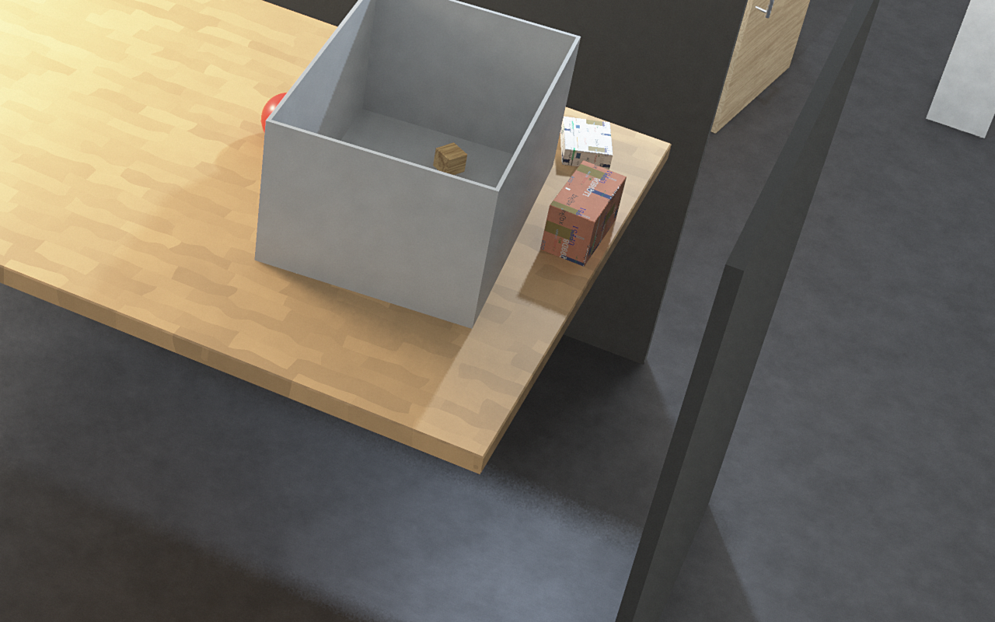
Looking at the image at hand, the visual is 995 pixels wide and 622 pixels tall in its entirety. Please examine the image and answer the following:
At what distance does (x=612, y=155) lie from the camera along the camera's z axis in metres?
2.48

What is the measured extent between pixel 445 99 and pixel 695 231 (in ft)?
4.06

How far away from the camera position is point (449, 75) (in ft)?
8.00

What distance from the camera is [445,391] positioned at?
2.09m

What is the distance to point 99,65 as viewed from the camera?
8.208 feet

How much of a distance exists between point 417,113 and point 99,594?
890 mm

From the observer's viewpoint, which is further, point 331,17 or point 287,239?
point 331,17

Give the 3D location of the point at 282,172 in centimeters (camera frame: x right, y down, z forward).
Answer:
(-26.7, -17.2, 212.0)

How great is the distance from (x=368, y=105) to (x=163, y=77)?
0.30 metres

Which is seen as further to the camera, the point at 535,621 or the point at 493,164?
the point at 535,621

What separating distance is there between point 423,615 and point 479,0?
1.04m

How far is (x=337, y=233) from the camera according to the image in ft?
7.06

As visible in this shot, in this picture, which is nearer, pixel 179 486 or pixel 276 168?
pixel 276 168

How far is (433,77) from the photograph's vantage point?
8.032 feet

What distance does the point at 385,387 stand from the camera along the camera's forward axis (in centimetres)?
207.5

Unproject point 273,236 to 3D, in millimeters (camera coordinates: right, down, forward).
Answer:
(-288, -95, 2186)

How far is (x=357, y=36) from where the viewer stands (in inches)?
93.10

